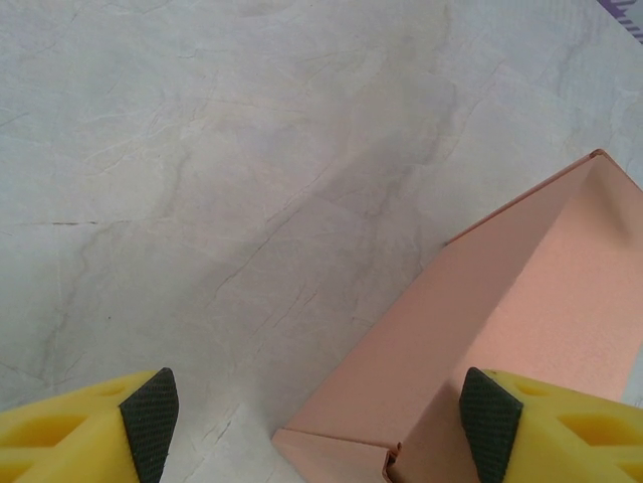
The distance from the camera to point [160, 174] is 20.0 centimeters.
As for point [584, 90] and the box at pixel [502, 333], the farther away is point [584, 90].
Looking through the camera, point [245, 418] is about 17.0 centimeters away.
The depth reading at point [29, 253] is 16.7 centimeters.
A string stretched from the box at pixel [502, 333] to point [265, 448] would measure 11.5 centimeters.
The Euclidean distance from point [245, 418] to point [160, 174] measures 12.4 centimeters.
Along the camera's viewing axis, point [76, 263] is 17.2 centimeters out.
